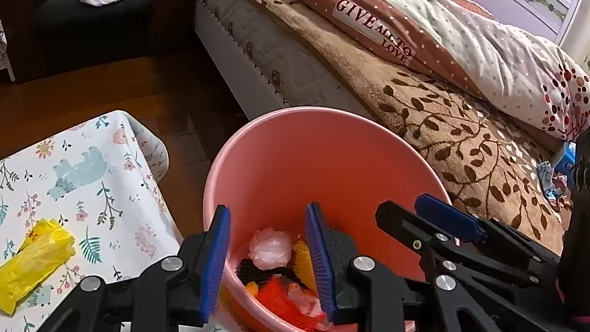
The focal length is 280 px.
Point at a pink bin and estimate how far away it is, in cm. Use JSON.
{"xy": [357, 125], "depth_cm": 28.0}
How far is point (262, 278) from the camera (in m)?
0.344
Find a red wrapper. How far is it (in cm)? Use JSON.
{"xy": [287, 306], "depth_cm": 26.0}
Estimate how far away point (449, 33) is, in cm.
38.7
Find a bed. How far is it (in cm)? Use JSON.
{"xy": [425, 59], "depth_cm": 41.0}
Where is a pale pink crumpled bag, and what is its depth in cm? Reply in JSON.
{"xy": [269, 249], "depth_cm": 34.3}
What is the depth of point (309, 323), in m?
0.255
